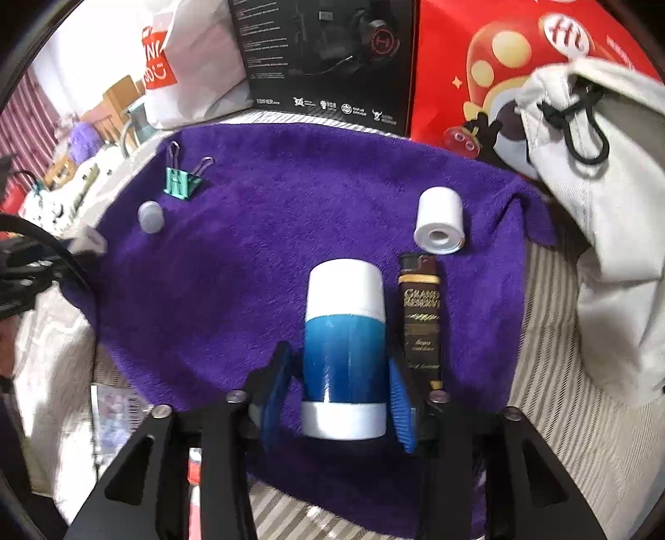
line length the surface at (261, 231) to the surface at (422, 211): 11 cm
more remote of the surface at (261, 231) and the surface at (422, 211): The surface at (261, 231)
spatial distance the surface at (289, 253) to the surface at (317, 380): 9 cm
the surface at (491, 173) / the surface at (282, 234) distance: 15 cm
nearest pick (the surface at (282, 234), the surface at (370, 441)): The surface at (370, 441)
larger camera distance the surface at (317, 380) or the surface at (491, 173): The surface at (491, 173)
